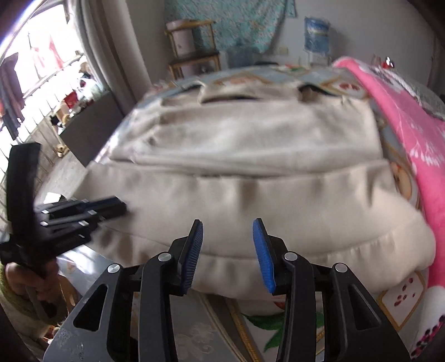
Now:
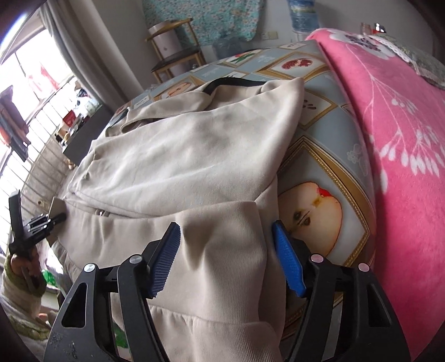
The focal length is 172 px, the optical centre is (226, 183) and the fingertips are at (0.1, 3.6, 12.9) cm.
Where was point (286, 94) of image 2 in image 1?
[364, 109]
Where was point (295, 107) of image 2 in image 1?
[374, 119]
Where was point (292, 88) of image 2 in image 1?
[367, 106]
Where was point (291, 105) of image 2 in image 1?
[371, 116]
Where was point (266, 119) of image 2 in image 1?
[358, 122]
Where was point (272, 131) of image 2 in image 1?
[369, 130]
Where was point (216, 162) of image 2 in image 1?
[345, 143]
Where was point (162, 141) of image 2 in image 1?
[276, 119]
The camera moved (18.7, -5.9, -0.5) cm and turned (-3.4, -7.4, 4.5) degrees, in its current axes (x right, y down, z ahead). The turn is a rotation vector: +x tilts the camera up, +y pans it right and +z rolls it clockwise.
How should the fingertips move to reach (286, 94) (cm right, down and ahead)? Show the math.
In image 1: (364, 109)
Lens distortion: too large to triangulate
Estimated depth ≈ 17.3 cm
Right of the camera ≈ 7.0 cm
Down from the camera ≈ -10.5 cm
Offset = (right, down, depth) − fingertips = (7.0, -10.5, 17.3) − (0.1, 3.6, 12.9) = (6.9, -14.1, 4.4) cm
Between the fingers? no
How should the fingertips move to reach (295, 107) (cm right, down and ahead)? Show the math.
In image 1: (374, 119)
Lens distortion: too large to triangulate
Estimated depth ≈ 15.5 cm
Right of the camera ≈ 7.2 cm
Down from the camera ≈ -7.9 cm
Offset = (right, down, depth) − fingertips = (7.2, -7.9, 15.5) − (0.1, 3.6, 12.9) = (7.1, -11.5, 2.6) cm
Between the fingers? no
